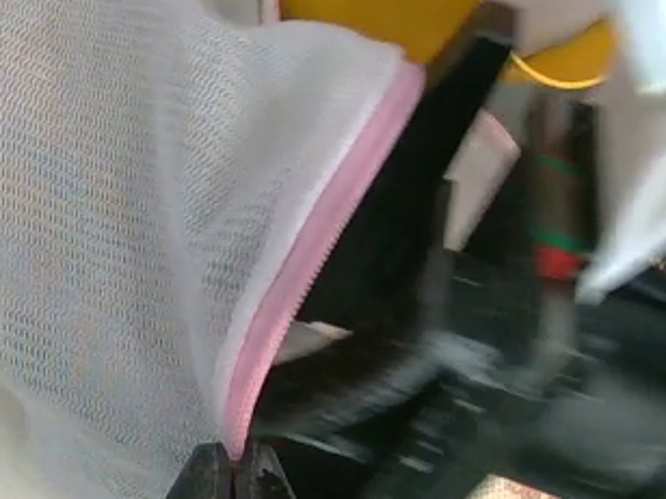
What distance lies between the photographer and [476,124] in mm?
211

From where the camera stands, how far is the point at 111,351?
0.152 m

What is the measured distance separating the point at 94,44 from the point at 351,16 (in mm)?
145

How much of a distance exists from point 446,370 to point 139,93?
7.7 centimetres

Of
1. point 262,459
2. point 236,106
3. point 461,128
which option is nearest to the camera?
point 262,459

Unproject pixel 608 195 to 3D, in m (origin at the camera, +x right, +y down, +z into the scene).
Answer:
(0.049, -0.009, 0.161)

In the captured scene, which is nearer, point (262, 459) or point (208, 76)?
point (262, 459)

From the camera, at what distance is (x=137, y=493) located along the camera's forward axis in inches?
5.89

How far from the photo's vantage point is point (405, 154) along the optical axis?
8.37 inches

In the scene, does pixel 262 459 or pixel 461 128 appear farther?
pixel 461 128

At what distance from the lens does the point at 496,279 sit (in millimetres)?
147

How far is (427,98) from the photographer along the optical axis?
8.12 inches

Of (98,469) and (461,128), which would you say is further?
(461,128)

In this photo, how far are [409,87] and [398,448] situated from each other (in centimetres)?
6.3

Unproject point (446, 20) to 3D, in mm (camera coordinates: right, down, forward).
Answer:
(32, -67, 265)

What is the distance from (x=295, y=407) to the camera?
0.499ft

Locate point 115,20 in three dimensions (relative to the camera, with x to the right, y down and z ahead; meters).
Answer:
(-0.043, -0.045, 0.168)

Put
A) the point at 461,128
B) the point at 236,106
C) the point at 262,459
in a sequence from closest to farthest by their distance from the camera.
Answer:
the point at 262,459 → the point at 236,106 → the point at 461,128

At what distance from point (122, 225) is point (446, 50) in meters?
0.096

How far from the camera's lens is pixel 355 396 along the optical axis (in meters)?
0.147

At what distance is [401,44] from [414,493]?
17.2cm

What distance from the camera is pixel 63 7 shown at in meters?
0.172

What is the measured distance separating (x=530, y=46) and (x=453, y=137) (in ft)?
0.392
